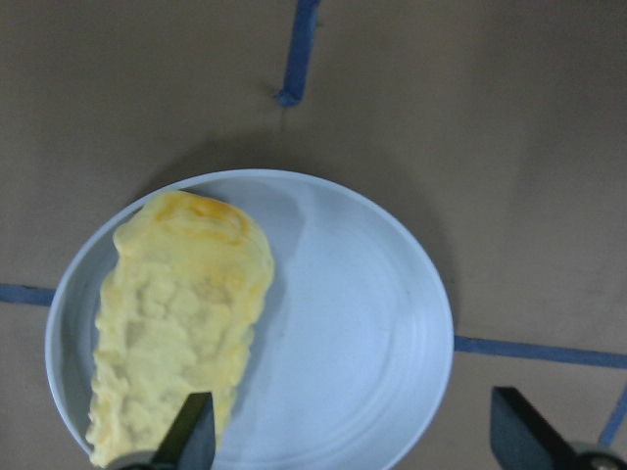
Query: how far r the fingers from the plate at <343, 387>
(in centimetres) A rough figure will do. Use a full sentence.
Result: From the end effector fingertips to the plate at <343, 387> it is 10cm.
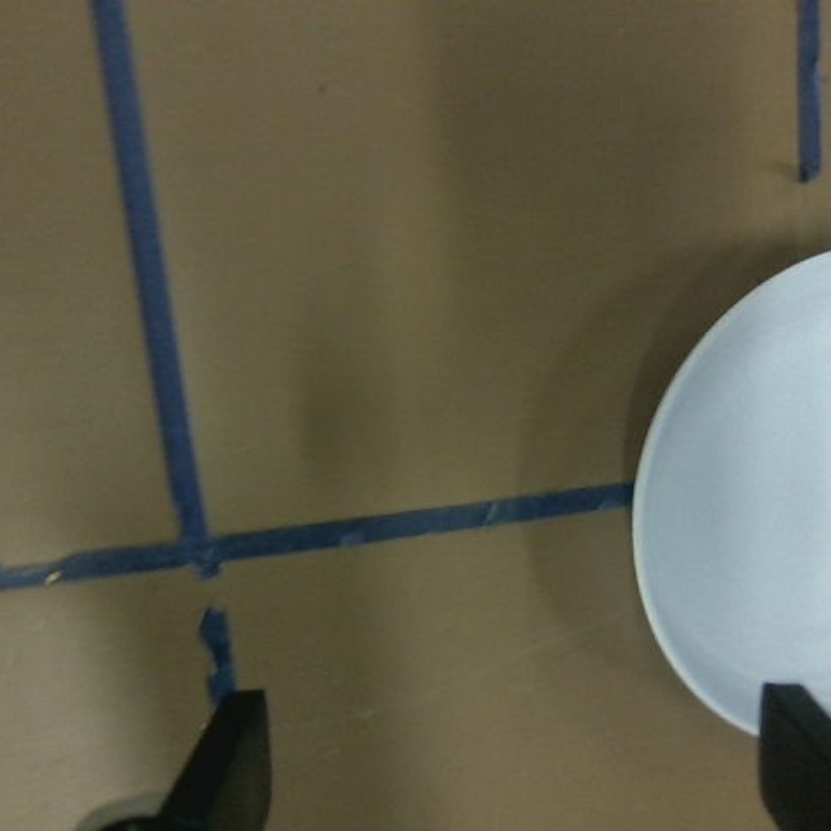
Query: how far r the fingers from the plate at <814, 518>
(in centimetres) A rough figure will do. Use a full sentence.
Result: From the end effector fingertips to the plate at <814, 518> it is 22cm.
